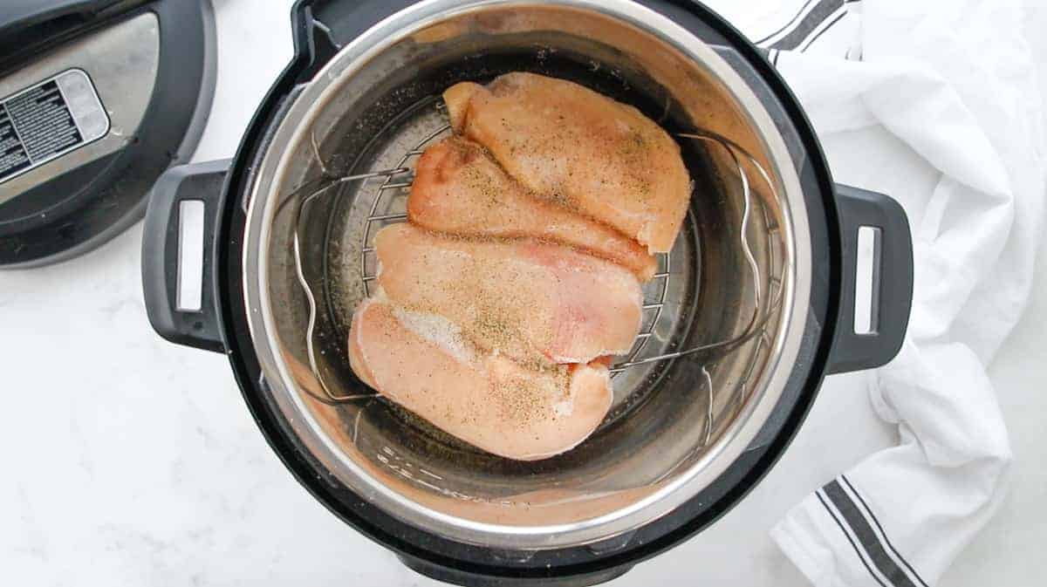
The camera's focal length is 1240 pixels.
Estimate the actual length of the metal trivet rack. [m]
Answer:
0.234 metres
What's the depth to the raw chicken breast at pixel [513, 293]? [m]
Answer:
0.581 metres
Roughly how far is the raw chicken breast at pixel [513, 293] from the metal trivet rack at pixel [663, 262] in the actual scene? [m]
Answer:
0.100 metres
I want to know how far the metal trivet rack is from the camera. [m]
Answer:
0.642 metres
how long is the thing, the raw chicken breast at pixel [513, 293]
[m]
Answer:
0.126 metres
